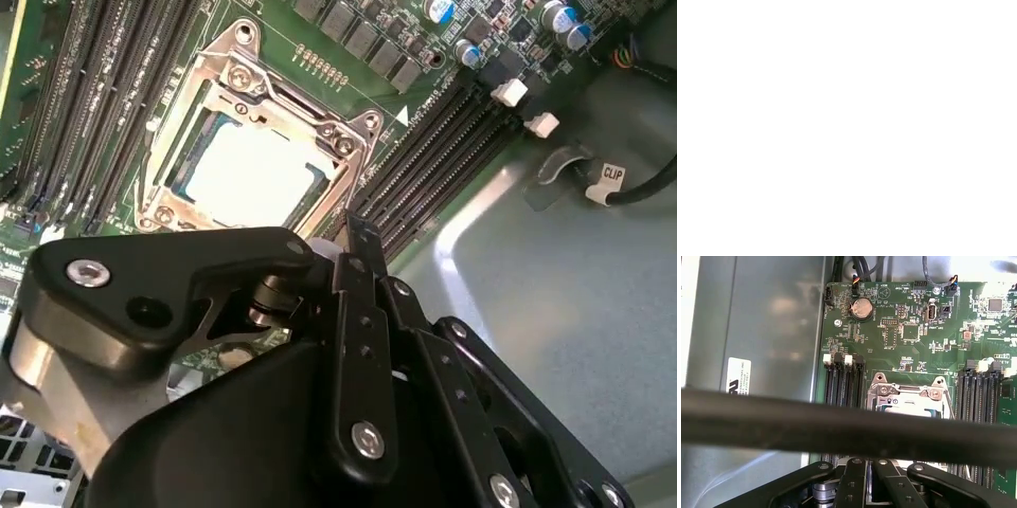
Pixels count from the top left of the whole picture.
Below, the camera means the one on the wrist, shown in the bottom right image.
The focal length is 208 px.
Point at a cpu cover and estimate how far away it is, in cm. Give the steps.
Location: (907, 394)
Opposite edges: (868, 391), (950, 398)
Span in the image = √((950 - 868)² + (398 - 391)²) = 82 px
Real span ≈ 7.4 cm
Depth = focal length · real span / span in the image = 208 · 7.4 / 82 = 18.8 cm
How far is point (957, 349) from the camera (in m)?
0.191
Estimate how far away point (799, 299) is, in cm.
16.6
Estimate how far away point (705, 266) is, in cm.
7.8
